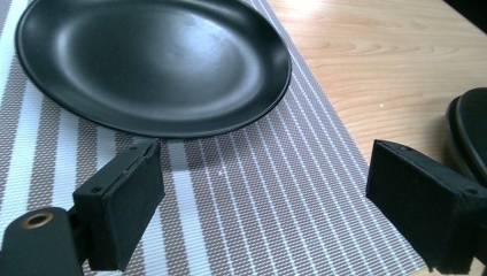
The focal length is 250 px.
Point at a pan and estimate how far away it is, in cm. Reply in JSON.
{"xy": [167, 68], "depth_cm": 22.1}
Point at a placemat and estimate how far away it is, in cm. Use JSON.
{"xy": [265, 212], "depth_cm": 16.8}
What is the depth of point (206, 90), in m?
0.22
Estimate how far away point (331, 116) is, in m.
0.24
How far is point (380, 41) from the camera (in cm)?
36.3
